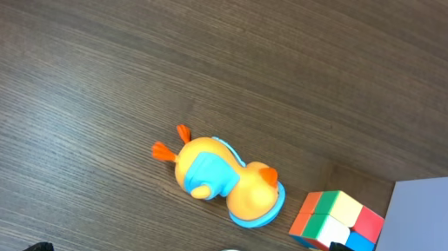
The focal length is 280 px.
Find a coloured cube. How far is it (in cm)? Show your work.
Pixel: (368, 226)
Edges: (363, 236), (375, 213)
Apparent span = √((375 − 363)² + (236 − 213)²) = 26 px
True span ≈ 2.3 cm
Distance from the camera = focal length × true span ÷ apparent span = 280 × 2.3 ÷ 26 = 24.8 cm
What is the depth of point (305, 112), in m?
0.309
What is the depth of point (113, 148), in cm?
27.0
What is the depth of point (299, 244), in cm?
28.1
